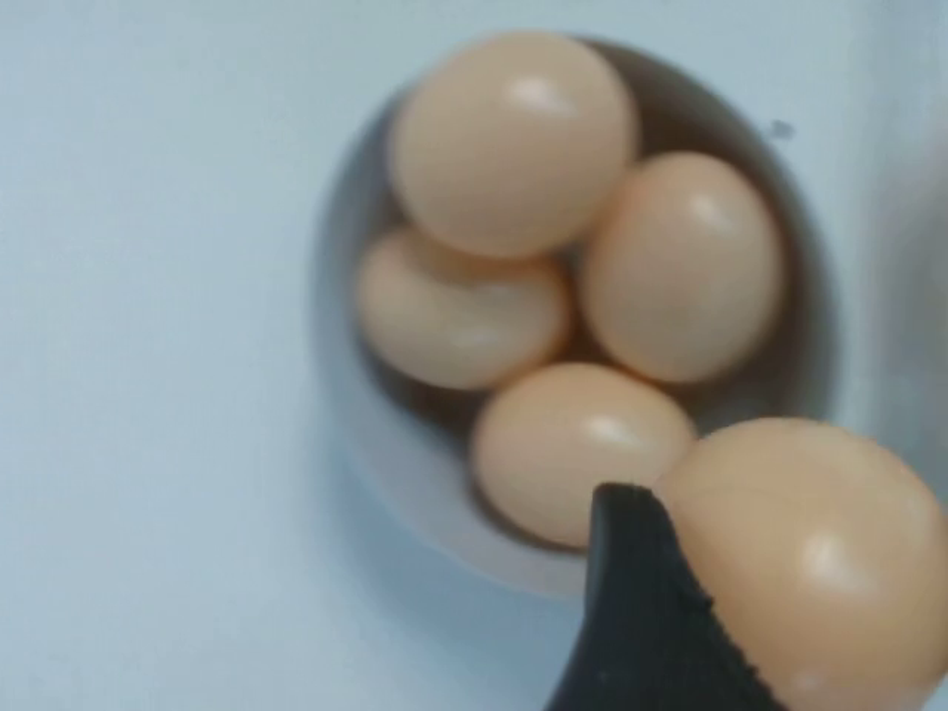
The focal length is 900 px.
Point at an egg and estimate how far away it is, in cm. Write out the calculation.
Position in the image: (514, 139)
Edge pixels: (426, 230), (600, 56)
Size in pixels = sqrt((600 - 426)^2 + (230 - 56)^2) = 246 px
Actual size ≈ 5.2 cm
Depth = focal length * actual size / size in pixels = 900 * 5.2 / 246 = 19.0 cm
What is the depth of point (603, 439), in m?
0.207
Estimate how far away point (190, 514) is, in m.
0.314
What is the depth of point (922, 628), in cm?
12.9
